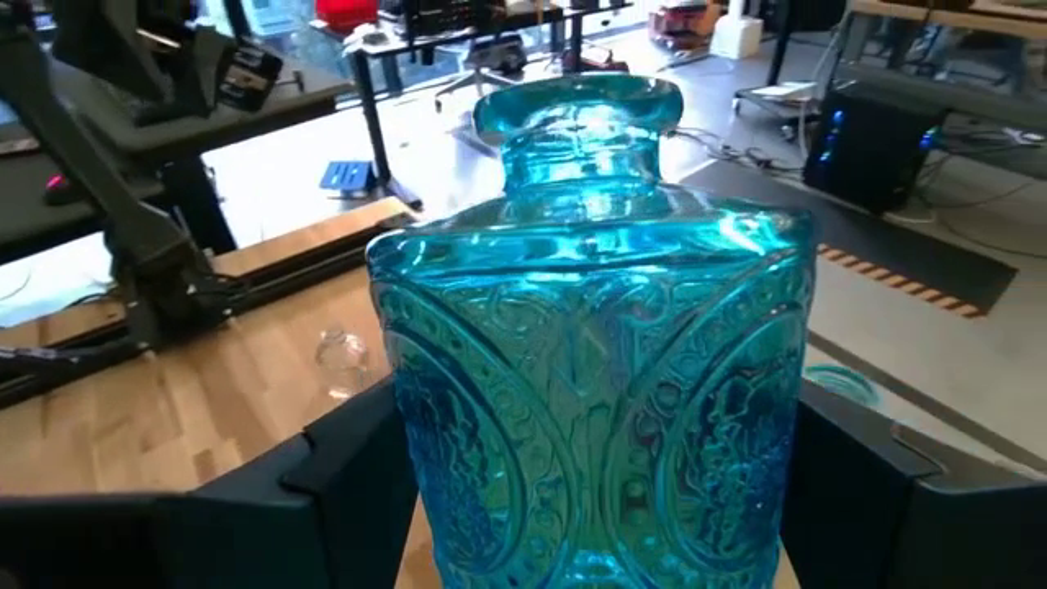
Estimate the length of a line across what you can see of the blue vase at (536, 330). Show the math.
Real span ~ 5.6 cm
Opposite edges: (383, 330), (803, 332)
Span in the image = sqrt((803 - 383)**2 + (332 - 330)**2) = 420 px
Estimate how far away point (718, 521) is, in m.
0.071
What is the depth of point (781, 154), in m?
3.076
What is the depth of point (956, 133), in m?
2.669
